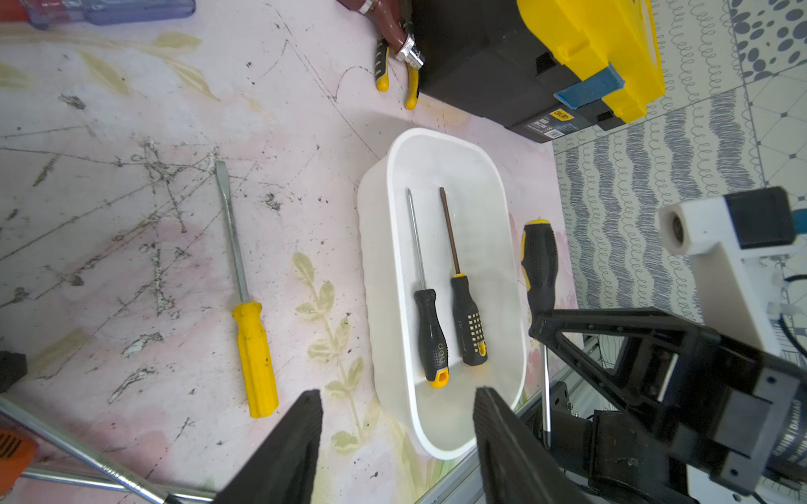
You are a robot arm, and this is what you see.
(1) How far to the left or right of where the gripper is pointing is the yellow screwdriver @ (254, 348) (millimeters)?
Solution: left by 93 mm
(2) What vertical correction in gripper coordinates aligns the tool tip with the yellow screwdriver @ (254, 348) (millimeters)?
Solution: down by 50 mm
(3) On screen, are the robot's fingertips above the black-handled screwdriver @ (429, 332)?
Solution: no
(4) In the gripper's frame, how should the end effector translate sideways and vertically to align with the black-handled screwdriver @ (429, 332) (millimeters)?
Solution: right by 31 mm and down by 107 mm
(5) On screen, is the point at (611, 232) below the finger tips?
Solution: no
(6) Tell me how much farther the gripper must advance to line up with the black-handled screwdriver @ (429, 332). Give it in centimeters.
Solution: 15 cm
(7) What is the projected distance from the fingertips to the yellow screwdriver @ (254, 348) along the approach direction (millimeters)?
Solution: 73 mm
